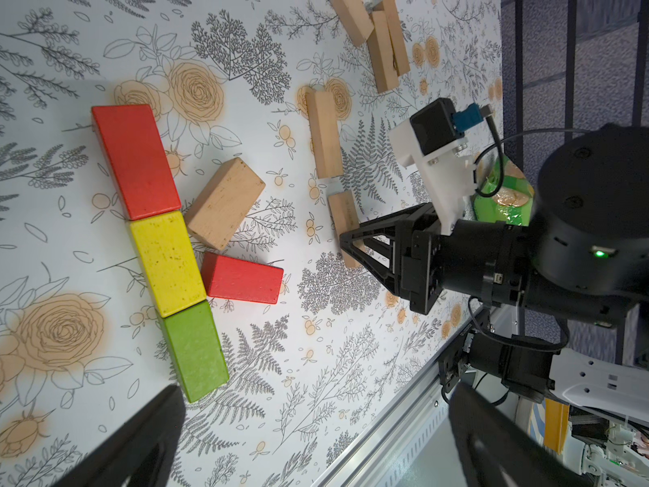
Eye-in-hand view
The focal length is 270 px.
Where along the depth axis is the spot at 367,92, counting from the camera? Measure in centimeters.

32

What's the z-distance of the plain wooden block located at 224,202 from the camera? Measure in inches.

7

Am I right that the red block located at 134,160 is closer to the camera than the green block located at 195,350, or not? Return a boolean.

True

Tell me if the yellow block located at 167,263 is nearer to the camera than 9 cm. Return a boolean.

False

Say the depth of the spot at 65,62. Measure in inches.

6

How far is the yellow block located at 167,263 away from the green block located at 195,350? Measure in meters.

0.06

